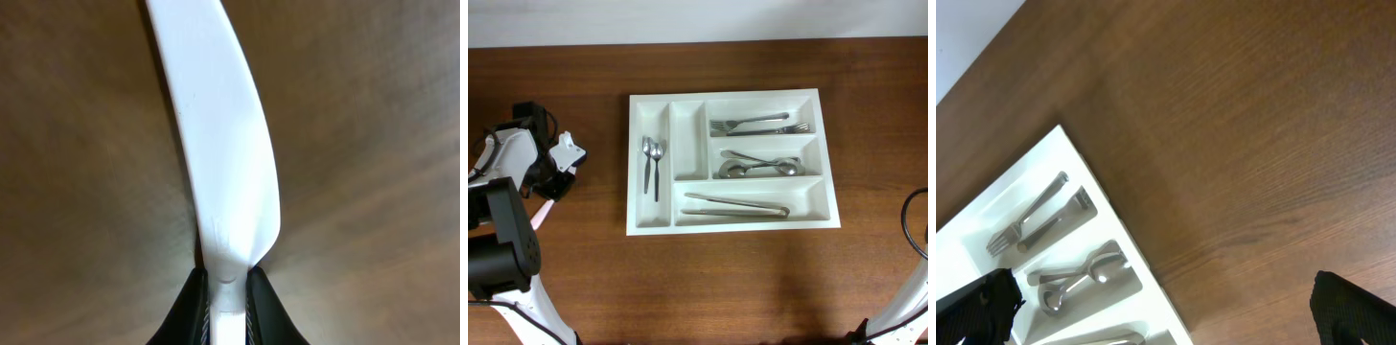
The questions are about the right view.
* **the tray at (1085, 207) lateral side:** left
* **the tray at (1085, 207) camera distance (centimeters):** 41.3
